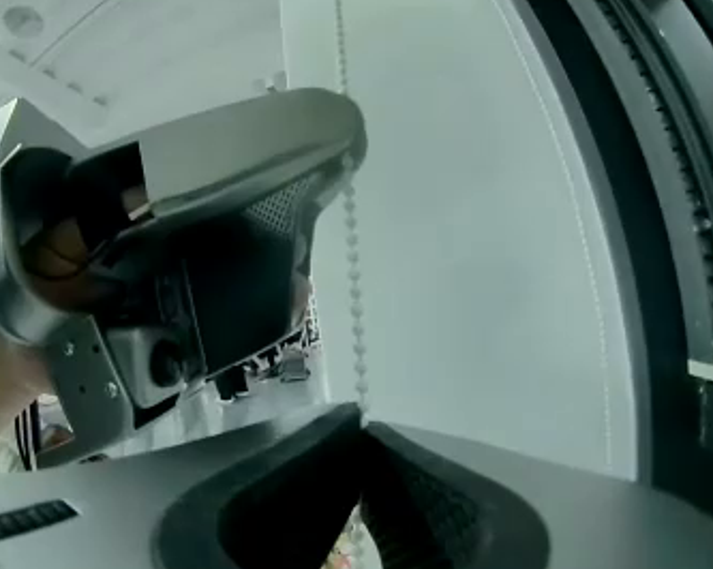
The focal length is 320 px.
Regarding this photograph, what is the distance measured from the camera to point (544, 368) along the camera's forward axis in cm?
22.1

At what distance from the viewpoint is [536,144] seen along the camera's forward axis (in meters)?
0.229

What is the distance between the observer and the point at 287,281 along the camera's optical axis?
133 mm

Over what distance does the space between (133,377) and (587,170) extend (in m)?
0.315

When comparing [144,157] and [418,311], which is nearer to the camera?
[144,157]

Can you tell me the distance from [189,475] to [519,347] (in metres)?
0.228

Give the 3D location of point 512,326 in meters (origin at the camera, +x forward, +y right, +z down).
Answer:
(0.229, 0.117, 0.033)

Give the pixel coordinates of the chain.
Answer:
(354,287)

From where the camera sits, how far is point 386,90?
0.262 m

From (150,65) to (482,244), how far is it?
7.592 feet

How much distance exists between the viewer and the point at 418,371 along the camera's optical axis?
0.801ft

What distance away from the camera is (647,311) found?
0.610ft

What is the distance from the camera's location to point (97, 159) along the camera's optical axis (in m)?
0.086

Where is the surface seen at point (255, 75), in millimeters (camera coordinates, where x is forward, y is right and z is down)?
(1662, -611, -1242)

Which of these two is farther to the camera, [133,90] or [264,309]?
[133,90]

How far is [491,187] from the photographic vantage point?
0.779 ft

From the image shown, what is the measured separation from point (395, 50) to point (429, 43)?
3.4cm

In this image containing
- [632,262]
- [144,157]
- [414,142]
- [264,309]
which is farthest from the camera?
[414,142]
